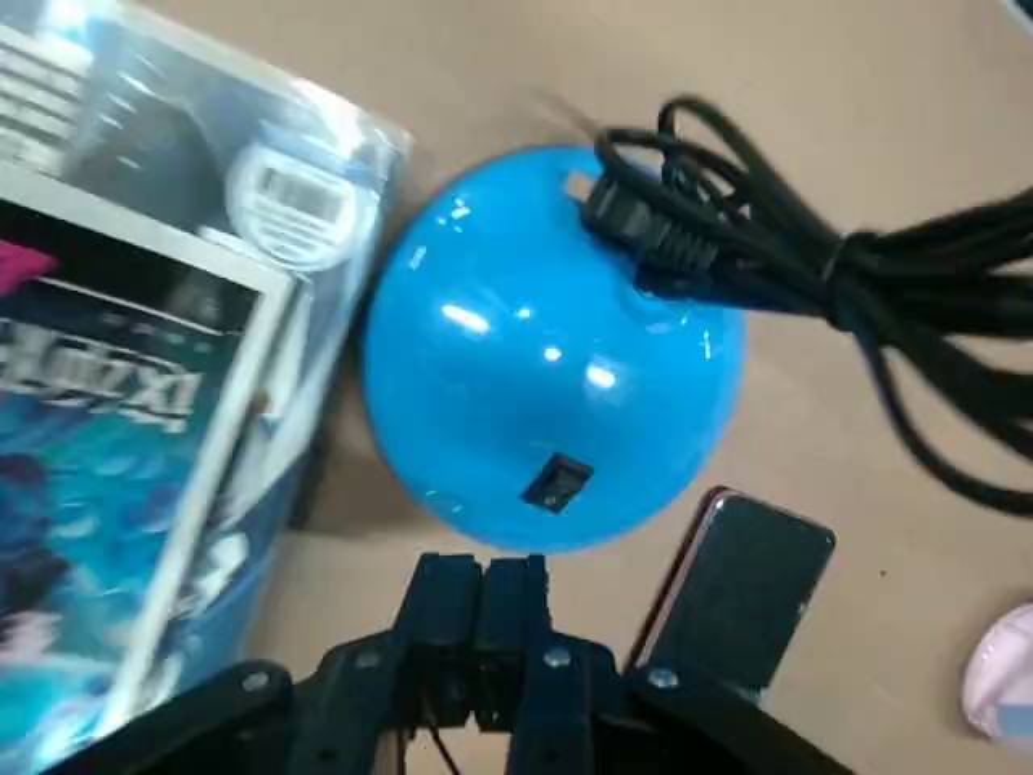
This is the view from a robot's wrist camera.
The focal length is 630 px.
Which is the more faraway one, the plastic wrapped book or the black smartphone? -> black smartphone
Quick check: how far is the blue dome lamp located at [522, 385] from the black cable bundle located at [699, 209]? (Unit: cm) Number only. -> 8.0
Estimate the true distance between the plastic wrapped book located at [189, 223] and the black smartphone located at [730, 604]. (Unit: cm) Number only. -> 24.4
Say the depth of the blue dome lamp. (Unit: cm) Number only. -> 19.9
